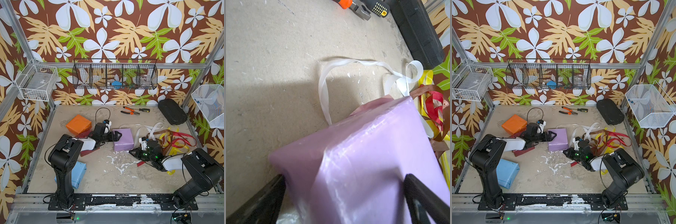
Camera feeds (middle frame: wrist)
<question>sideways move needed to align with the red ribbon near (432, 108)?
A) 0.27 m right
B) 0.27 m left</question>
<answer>A</answer>
